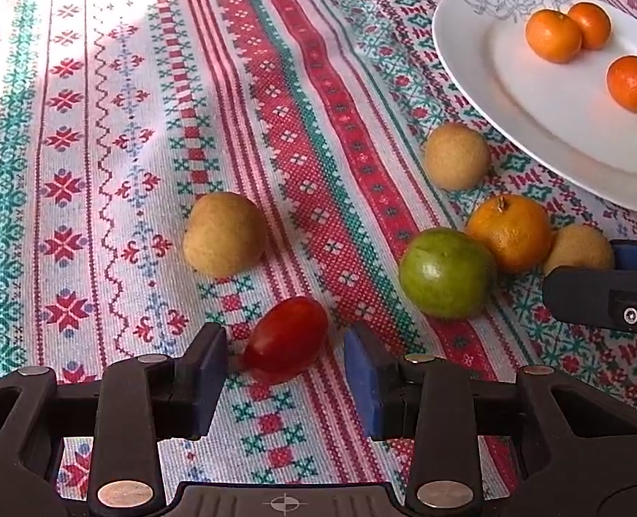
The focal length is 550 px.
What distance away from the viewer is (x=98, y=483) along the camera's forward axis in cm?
6.4

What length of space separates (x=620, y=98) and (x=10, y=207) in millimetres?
305

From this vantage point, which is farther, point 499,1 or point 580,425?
point 499,1

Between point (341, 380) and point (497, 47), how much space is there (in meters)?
0.211

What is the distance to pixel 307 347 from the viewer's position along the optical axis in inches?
6.51

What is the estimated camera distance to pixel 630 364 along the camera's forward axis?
18.1 cm

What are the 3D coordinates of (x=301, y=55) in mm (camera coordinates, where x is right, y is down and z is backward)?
(-8, -101, -259)

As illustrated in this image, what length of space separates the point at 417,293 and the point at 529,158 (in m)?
0.107

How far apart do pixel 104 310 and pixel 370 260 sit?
0.317ft

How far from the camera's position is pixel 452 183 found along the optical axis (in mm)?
212

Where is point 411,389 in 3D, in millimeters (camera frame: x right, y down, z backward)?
(18, 26, -104)

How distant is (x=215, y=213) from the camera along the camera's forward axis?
176 mm

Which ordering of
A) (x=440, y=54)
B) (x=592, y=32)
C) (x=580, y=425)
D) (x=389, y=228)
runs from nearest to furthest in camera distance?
(x=580, y=425) < (x=389, y=228) < (x=440, y=54) < (x=592, y=32)

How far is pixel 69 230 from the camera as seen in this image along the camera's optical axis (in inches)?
7.61

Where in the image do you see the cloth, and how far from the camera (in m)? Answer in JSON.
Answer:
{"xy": [111, 42], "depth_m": 0.261}

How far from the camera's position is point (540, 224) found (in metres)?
0.185

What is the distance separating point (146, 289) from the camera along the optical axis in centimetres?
17.9

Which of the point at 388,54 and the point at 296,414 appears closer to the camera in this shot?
the point at 296,414
